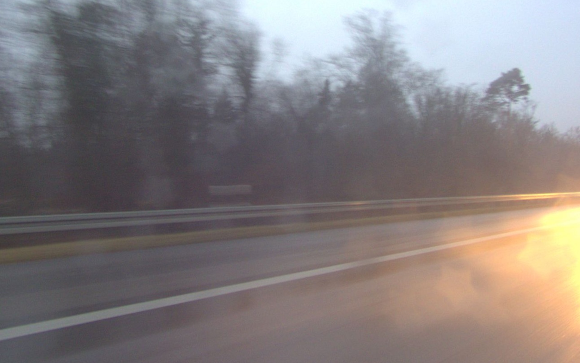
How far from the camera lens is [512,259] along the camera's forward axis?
8984mm

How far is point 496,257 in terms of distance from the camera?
8.95 m

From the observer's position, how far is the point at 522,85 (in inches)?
3098

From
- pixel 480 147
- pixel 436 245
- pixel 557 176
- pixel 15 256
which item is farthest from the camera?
pixel 557 176

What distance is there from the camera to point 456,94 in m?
57.6

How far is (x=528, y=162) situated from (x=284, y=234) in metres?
80.2

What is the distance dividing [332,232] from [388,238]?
1624mm

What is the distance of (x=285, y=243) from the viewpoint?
33.7ft

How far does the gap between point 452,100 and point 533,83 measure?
28846 millimetres

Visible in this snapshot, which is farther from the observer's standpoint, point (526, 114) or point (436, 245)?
point (526, 114)

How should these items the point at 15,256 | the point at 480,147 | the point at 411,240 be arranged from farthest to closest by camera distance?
the point at 480,147, the point at 411,240, the point at 15,256

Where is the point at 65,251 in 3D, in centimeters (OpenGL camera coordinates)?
(-445, -135, -839)

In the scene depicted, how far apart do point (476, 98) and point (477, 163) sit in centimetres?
1697

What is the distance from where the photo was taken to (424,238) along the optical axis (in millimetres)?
11847

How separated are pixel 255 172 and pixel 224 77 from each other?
23169 mm

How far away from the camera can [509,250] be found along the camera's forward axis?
9.91 m

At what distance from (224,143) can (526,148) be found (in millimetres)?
72526

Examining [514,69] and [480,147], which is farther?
[514,69]

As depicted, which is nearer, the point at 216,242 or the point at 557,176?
the point at 216,242

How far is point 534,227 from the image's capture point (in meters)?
15.3

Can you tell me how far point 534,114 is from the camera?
3185 inches

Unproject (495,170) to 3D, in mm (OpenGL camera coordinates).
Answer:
(20543, 1063, -47755)

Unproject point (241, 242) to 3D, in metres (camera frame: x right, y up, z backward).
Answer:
(-1.16, -1.38, -10.33)
